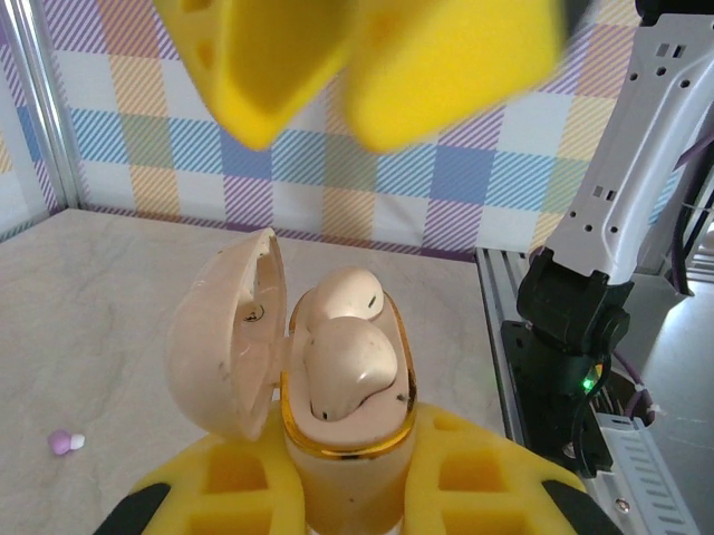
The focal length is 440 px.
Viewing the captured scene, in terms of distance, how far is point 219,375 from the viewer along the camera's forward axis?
58 mm

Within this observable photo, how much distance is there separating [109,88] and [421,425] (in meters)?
0.82

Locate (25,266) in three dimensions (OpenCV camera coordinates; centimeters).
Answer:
(-44.6, -0.3, 59.3)

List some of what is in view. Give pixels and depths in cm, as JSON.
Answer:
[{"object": "case lid", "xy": [224, 336], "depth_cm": 6.1}, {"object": "cream charging case", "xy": [340, 474], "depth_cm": 6.2}]

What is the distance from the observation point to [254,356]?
0.07 m

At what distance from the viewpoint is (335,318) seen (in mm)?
74

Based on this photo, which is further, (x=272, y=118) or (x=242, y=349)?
(x=272, y=118)

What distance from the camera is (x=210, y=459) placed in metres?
0.07

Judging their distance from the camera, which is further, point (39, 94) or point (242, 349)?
point (39, 94)

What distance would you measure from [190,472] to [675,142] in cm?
37.9

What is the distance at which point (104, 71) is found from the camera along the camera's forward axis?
0.70m

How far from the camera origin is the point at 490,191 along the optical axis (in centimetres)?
69.0

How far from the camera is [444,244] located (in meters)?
0.74

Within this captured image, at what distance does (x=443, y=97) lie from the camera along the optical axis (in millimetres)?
71

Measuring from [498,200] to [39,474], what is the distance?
0.65 metres

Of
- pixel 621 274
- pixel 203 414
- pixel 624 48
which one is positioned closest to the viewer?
pixel 203 414

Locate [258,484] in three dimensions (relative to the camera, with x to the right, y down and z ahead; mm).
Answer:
(-14, 33, 67)

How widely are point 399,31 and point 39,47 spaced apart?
84.3 cm
